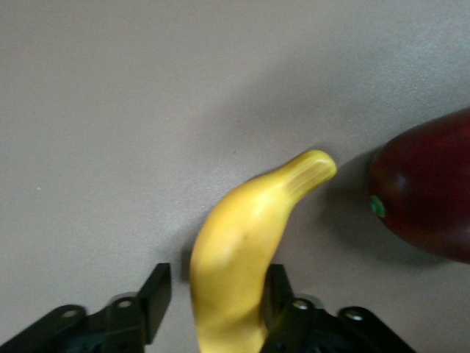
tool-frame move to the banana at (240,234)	right: 1.2 cm, up: 3.9 cm and back: 2.9 cm
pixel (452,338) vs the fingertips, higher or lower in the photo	lower
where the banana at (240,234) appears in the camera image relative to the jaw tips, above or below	above
